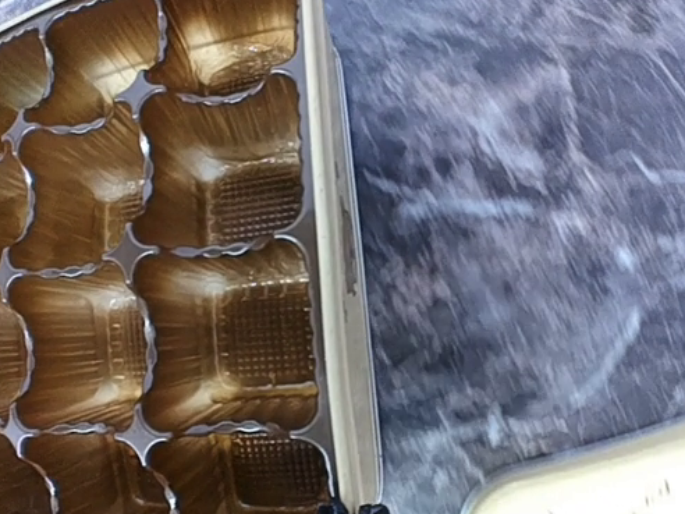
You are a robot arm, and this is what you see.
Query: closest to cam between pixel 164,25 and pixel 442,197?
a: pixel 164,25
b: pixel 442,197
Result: a
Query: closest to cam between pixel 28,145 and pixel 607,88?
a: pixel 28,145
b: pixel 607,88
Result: a
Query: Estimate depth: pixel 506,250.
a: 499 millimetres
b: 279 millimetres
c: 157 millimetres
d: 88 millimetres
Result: c
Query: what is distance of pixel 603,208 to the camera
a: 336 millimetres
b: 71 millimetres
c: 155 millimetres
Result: c
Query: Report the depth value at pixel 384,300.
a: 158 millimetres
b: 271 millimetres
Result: a
